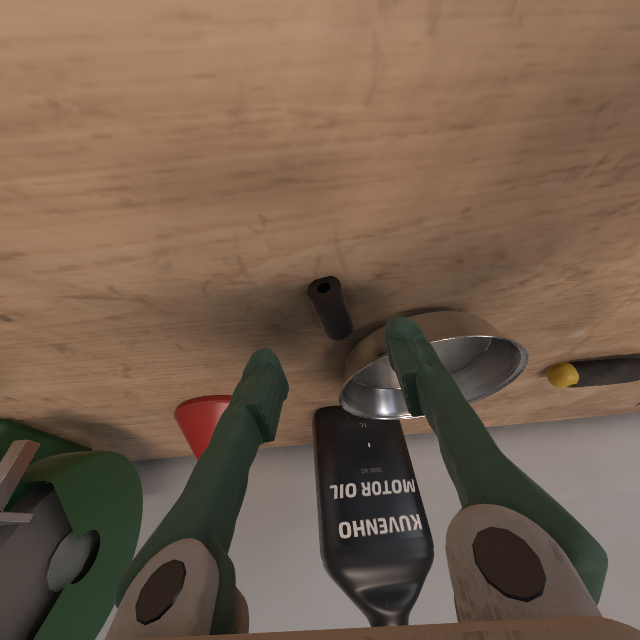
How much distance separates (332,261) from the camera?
157mm

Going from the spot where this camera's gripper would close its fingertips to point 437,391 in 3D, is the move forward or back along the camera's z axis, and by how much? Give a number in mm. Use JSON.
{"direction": "back", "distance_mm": 52}

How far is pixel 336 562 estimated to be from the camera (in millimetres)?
242

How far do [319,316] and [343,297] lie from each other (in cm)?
2.1

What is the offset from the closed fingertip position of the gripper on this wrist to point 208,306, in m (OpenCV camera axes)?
(-0.084, -0.030, 0.044)

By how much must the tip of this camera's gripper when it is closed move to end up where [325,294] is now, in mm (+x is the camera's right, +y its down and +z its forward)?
(-4, -36, 23)

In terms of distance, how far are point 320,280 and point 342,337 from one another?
46mm

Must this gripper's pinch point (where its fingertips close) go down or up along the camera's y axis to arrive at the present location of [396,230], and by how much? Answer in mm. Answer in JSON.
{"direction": "up", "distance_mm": 71}

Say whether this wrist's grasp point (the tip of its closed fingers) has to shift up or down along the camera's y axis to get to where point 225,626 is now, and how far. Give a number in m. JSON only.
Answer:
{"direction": "down", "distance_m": 0.043}

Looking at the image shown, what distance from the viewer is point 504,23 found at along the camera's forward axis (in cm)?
8.7

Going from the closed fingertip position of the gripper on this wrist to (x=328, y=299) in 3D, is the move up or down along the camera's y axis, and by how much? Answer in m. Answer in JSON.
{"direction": "up", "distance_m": 0.033}

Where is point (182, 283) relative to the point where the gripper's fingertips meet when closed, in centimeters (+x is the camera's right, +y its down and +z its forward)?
(-9.3, -4.3, 2.6)

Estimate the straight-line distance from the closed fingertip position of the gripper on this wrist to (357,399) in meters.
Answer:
0.138

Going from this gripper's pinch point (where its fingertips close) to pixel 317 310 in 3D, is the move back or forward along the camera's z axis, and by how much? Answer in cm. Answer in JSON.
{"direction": "forward", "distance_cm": 3.1}

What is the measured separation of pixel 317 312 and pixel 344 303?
0.018 metres

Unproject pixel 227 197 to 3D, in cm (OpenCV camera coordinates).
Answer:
(-4.4, -5.8, 12.3)

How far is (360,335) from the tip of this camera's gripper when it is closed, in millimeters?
91

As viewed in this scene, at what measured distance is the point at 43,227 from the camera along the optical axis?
0.126m

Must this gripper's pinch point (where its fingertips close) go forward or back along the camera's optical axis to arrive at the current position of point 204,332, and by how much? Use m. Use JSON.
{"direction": "forward", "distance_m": 0.066}

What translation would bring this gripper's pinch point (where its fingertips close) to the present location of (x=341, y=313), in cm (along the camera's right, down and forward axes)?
(0.7, -2.5, 3.4)
